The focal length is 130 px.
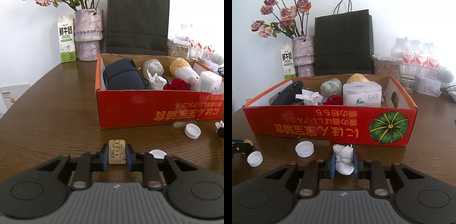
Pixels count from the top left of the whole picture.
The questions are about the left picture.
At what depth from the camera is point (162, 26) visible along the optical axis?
40.2 cm

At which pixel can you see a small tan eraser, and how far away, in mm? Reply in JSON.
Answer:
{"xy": [116, 152], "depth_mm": 139}

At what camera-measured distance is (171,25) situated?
18.85 inches

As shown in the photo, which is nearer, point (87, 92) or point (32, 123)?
point (32, 123)

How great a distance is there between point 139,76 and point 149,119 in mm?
93

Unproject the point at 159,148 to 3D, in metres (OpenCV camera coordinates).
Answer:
(0.069, 0.054, 0.175)

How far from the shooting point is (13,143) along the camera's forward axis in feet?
0.596

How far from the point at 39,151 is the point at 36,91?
9.06 inches

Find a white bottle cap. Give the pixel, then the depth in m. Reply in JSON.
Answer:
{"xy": [192, 130], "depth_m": 0.186}

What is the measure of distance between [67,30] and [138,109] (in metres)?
0.517

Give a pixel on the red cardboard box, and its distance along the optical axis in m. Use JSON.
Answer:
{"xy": [153, 110], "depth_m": 0.187}

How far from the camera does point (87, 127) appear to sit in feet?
0.706

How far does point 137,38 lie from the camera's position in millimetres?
459

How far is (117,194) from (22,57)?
92.7cm

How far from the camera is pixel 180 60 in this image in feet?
0.982

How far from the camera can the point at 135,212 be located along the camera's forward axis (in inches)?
1.52

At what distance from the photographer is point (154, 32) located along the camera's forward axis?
1.405 ft

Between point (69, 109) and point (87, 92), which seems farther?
point (87, 92)

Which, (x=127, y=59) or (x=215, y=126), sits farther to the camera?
(x=127, y=59)

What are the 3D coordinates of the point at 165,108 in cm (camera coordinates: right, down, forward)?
(8.2, -0.6, 18.6)
